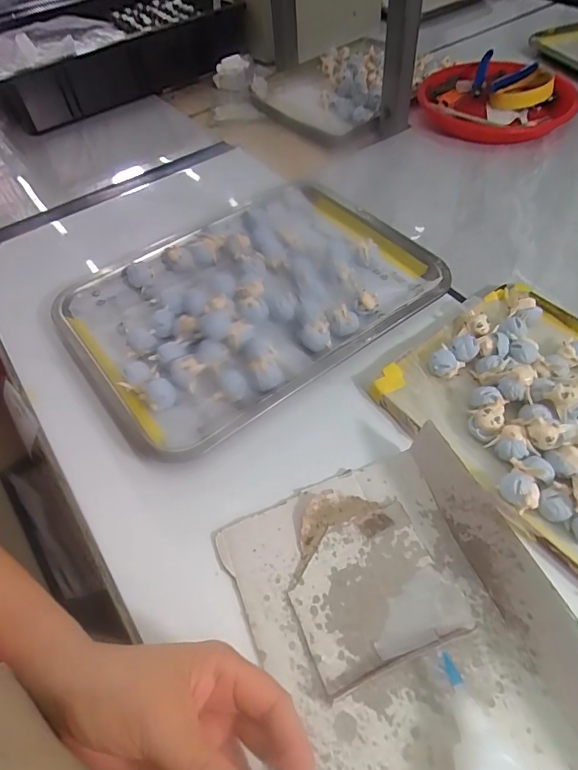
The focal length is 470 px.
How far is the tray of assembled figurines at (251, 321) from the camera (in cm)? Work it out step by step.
Opposite edges: (116, 424), (404, 235)
Actual size ≈ 35.8 cm
Apparent size = √((404 − 116)² + (424 − 235)²) = 344 px
Depth = focal length × actual size ÷ apparent size = 470 × 35.8 ÷ 344 = 48.9 cm
